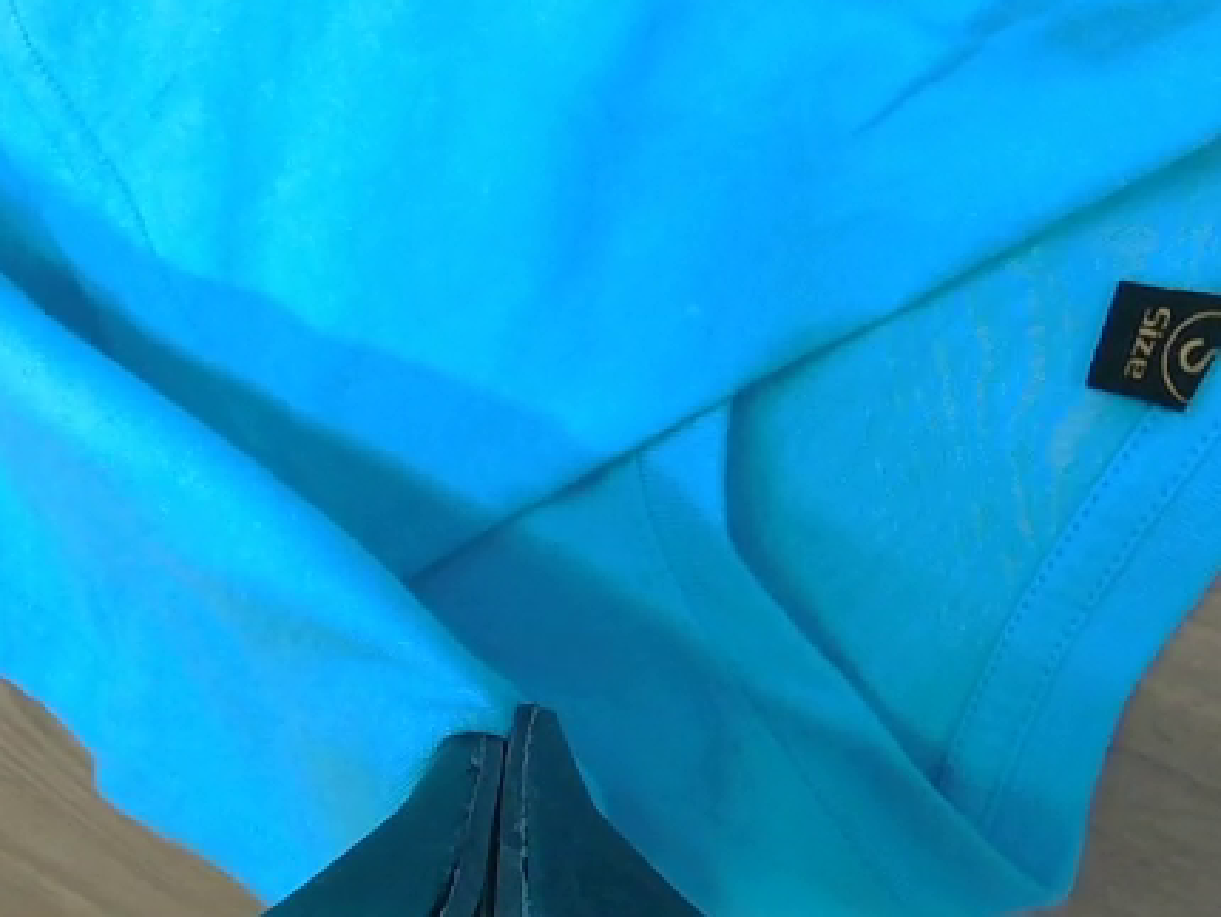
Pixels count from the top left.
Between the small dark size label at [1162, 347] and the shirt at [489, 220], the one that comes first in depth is the small dark size label.
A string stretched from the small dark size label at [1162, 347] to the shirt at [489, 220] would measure 10 cm.
